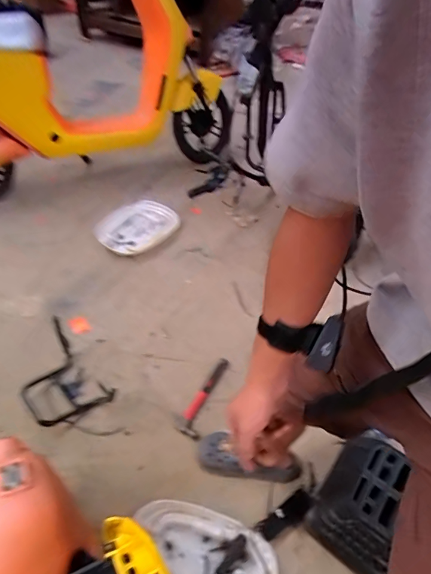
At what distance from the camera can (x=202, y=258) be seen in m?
1.71

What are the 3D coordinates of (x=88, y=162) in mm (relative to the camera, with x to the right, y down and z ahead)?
(-804, -783, 2371)

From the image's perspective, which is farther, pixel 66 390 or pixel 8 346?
pixel 8 346

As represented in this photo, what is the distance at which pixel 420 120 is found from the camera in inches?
10.30

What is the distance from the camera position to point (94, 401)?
1.14 meters

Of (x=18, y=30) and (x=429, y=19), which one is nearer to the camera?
(x=429, y=19)

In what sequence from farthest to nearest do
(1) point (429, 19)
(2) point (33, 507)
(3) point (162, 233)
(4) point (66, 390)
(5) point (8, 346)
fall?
(3) point (162, 233) → (5) point (8, 346) → (4) point (66, 390) → (2) point (33, 507) → (1) point (429, 19)

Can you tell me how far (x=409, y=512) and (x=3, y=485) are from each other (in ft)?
2.07

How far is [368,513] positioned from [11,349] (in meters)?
1.19

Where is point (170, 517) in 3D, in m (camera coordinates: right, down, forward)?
(-0.116, 0.583, 0.930)

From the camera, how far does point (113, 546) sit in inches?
17.52

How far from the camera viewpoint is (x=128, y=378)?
1220 mm

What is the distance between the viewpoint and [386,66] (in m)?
0.24

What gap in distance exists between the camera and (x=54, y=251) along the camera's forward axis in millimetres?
1564

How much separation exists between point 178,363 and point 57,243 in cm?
77.1

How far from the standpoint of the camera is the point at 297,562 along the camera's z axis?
90.2cm

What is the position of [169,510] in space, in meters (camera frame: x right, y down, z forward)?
(-0.119, 0.571, 0.941)

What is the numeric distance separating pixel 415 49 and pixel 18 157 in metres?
2.07

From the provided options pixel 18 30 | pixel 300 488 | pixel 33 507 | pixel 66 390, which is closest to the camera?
pixel 33 507

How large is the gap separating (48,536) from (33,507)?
54 millimetres

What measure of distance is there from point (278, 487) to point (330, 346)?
0.72 m

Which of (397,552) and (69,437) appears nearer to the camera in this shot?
(397,552)

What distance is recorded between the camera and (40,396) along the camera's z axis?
3.796 ft
